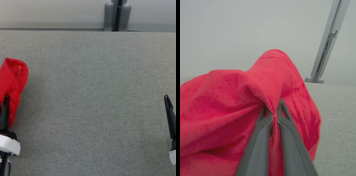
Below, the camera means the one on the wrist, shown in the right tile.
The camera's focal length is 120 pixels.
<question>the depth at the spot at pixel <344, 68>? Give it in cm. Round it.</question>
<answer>67cm</answer>
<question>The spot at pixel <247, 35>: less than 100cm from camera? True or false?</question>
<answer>True</answer>
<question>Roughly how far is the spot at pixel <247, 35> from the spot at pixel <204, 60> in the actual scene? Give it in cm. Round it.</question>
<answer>28cm</answer>
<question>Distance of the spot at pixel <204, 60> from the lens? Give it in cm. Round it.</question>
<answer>69cm</answer>
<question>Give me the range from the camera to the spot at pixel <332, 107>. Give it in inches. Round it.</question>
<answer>11in</answer>
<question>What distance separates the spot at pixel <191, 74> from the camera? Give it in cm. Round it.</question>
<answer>74cm</answer>
